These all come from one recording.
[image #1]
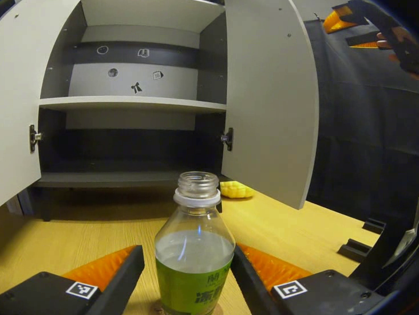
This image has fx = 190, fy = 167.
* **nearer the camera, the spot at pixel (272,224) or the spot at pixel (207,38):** The spot at pixel (272,224).
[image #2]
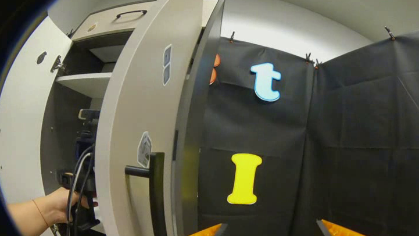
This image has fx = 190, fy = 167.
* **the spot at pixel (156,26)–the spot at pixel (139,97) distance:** 0.092 m.
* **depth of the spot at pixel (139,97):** 0.195 m.
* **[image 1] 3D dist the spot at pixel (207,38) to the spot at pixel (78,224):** 0.828 m.
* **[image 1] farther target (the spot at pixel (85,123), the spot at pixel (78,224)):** The spot at pixel (85,123).
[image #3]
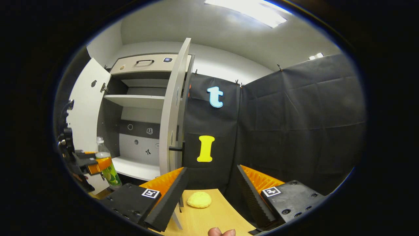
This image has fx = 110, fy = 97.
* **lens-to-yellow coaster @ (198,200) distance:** 0.505 m.
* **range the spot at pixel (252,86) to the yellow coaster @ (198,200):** 1.386 m.
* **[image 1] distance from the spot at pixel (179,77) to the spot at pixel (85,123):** 0.405 m.
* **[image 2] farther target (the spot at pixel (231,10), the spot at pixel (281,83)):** The spot at pixel (231,10).
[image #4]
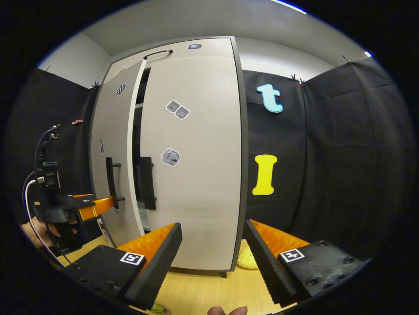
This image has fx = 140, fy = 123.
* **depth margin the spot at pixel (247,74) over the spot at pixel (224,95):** 0.645 m.
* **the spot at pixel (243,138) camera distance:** 0.325 m.
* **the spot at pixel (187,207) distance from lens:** 0.334 m.
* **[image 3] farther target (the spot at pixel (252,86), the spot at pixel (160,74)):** The spot at pixel (252,86).
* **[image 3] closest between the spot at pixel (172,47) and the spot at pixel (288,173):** The spot at pixel (288,173).
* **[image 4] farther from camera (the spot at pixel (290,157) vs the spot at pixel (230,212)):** The spot at pixel (290,157).
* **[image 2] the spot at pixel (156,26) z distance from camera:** 0.186 m.
